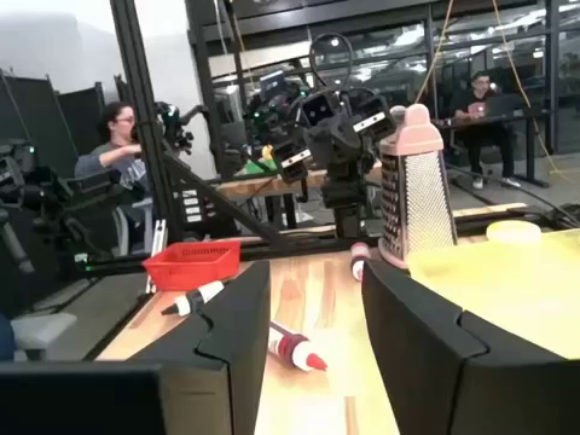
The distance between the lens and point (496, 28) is 4.03 meters.
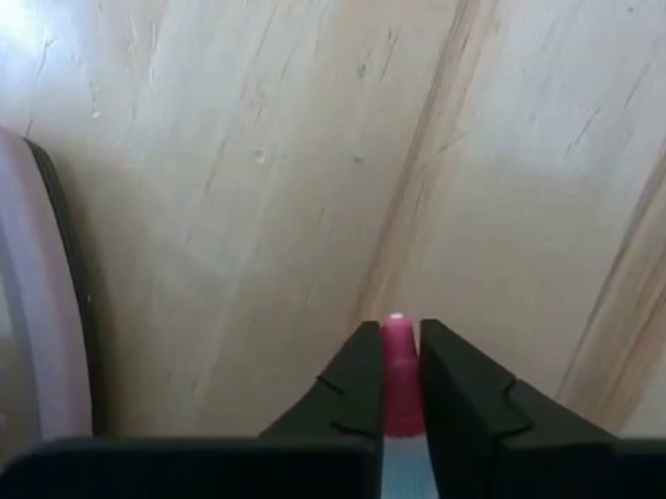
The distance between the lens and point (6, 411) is 0.11 meters.
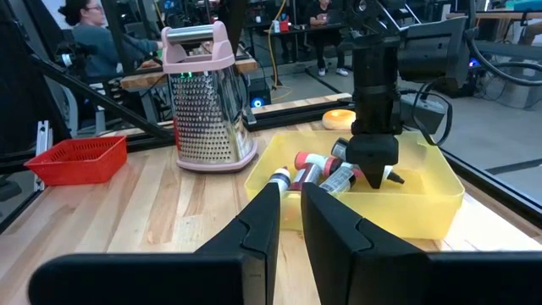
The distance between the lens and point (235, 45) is 0.54 meters.
